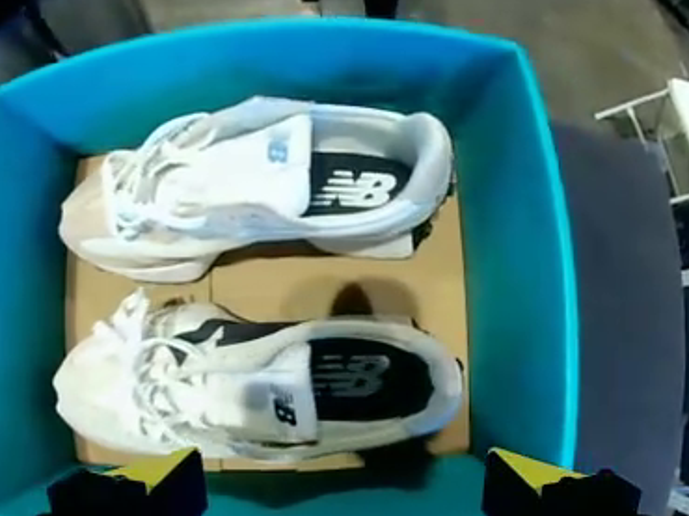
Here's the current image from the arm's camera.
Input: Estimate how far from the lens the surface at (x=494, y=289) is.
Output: 10.6in
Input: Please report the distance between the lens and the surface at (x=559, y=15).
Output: 56.7in
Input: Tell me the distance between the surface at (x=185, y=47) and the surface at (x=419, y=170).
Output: 6.4in
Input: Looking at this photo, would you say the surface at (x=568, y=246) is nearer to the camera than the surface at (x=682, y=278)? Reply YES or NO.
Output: YES
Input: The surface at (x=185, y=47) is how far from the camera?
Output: 8.0in
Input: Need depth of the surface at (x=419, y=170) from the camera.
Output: 8.2in
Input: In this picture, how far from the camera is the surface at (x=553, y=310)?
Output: 7.7in
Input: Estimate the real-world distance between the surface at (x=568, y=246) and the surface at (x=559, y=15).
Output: 77.4in
